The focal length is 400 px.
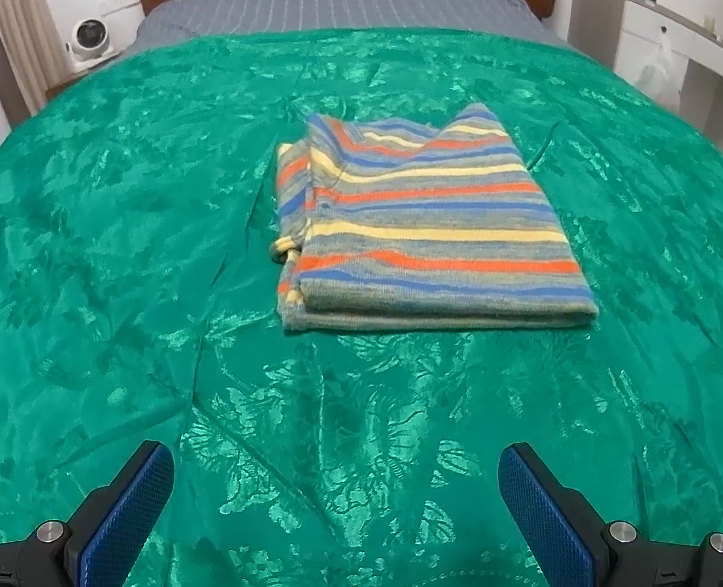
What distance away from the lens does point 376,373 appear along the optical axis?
0.208 m

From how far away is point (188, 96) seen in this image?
533 millimetres

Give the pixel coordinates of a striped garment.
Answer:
(423, 225)

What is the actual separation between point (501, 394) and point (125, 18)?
219.8 cm

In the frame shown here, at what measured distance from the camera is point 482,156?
1.047 ft

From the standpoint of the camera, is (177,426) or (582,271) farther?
(582,271)

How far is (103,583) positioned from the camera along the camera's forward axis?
0.170 feet

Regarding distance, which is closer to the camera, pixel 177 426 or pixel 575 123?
pixel 177 426

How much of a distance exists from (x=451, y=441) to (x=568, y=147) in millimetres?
377

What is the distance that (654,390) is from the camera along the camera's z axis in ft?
0.642

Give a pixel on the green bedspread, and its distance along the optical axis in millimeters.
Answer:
(77, 264), 271 millimeters

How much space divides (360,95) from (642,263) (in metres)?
0.386

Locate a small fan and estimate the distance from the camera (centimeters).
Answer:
(85, 36), 129.3 centimeters

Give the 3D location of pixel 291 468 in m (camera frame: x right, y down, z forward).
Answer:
(-0.032, 0.081, 0.172)

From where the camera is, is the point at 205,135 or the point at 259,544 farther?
the point at 205,135

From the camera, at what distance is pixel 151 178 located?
35.2 centimetres

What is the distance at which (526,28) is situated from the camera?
982 millimetres

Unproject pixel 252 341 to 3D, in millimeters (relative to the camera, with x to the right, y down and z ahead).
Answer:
(-61, 27, 221)

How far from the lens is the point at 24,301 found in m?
0.245

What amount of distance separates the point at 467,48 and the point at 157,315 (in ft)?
2.609
